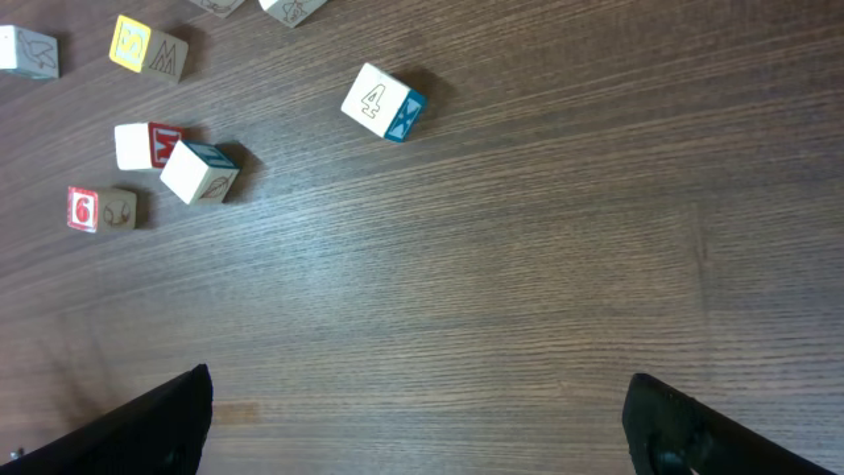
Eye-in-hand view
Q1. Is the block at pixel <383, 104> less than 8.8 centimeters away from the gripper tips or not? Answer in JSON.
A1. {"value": false}

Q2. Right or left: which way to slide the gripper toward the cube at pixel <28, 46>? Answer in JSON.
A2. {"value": "left"}

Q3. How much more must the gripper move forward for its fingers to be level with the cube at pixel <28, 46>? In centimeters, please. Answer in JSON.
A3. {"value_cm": 27.2}

